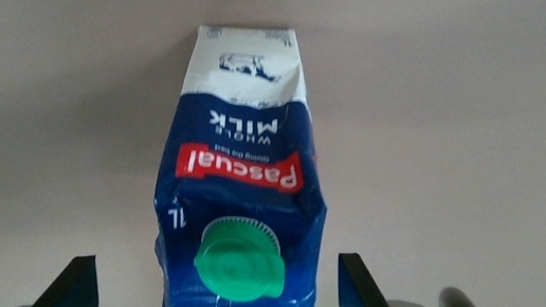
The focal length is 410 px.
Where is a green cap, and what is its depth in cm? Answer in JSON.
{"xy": [238, 260], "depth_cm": 15.3}
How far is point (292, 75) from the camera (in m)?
0.26
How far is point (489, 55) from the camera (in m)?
0.33
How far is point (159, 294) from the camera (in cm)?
47.0
